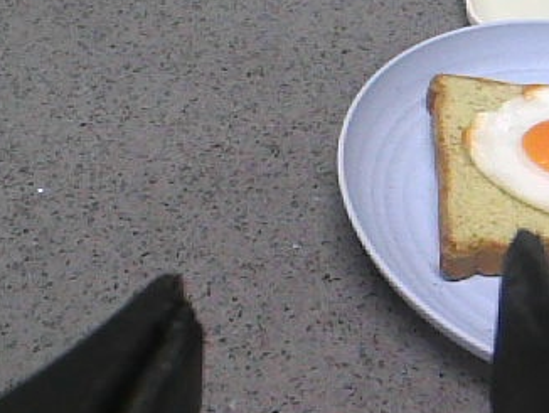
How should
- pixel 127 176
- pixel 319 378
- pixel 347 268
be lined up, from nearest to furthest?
pixel 319 378 < pixel 347 268 < pixel 127 176

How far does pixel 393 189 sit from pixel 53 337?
0.155m

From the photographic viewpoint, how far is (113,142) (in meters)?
0.413

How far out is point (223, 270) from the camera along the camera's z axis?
1.167 feet

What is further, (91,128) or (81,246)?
(91,128)

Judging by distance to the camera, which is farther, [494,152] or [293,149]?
[293,149]

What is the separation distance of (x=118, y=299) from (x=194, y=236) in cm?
4.3

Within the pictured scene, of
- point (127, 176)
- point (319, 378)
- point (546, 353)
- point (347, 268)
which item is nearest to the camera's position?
point (546, 353)

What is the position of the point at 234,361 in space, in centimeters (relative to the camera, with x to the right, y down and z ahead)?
(-1.5, 5.9, 32.5)

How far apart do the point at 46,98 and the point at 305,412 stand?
8.78 inches

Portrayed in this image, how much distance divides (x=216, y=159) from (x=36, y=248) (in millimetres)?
90

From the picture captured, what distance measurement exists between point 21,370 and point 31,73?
18.4 centimetres

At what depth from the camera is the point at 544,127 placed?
35.7 centimetres

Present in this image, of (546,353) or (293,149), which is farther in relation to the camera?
(293,149)

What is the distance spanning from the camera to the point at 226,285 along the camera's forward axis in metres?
0.350

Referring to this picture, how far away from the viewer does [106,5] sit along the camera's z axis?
1.624 ft

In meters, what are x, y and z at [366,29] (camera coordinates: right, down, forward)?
(0.053, -0.103, 0.475)

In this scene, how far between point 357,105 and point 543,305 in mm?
280

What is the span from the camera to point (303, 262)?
0.357 meters

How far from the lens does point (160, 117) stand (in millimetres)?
425

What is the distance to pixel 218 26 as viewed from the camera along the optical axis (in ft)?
1.575

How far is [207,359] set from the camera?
0.327 metres

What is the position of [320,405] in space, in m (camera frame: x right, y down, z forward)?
(0.017, 0.073, 0.311)
